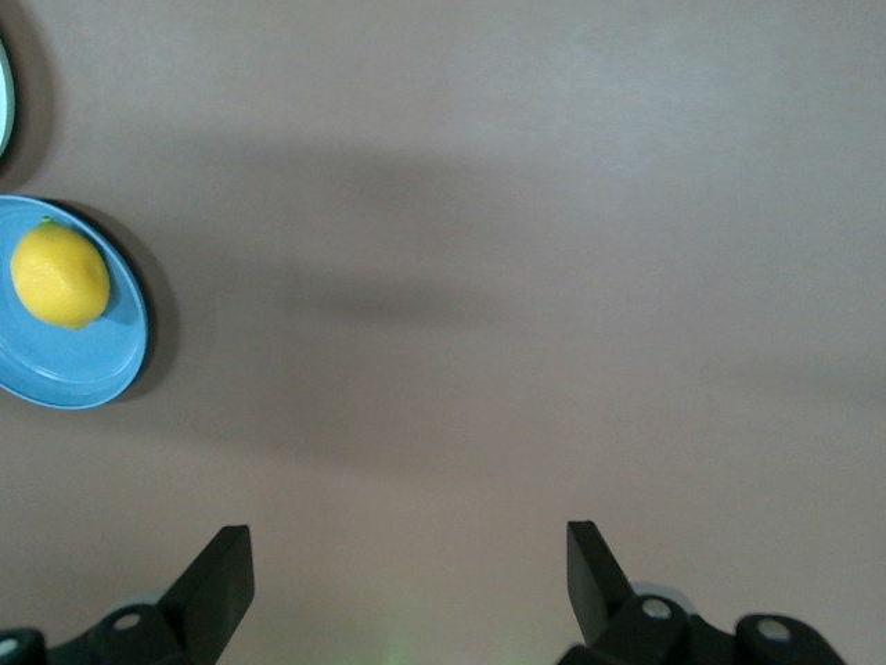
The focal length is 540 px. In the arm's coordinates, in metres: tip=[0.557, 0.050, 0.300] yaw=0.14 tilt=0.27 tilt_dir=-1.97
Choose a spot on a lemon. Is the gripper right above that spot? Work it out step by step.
Lemon: pixel (60, 273)
Spot straight below the gripper: (479, 284)
Offset right in the image ≈ -0.335 m
Offset up in the image ≈ 0.016 m
Image right, in the arm's axes = (cos(yaw), sin(yaw)) = (cos(0.14), sin(0.14)) = (0.990, 0.140)
Image up, in the arm's axes = (-sin(yaw), cos(yaw)) = (-0.140, 0.990)
Move = offset right × image right + offset up × image up = -0.335 × (0.990, 0.140) + 0.016 × (-0.140, 0.990) = (-0.334, -0.031) m
Goal = tip + move = (0.557, 0.050) + (-0.334, -0.031) = (0.223, 0.019) m
Length of the move = √((-0.334)² + (-0.031)²) = 0.335 m
Lined up (within 0.02 m)? 0.335 ≥ 0.02, so no
